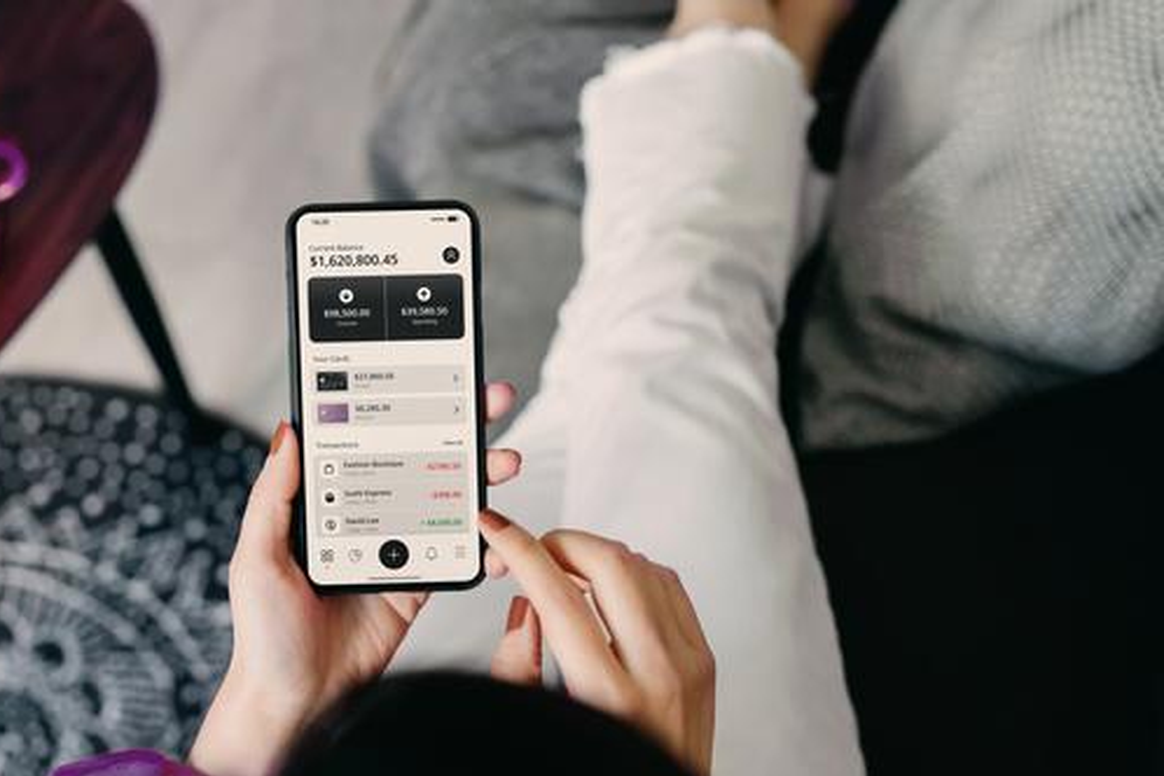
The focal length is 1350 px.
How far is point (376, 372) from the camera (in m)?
0.71
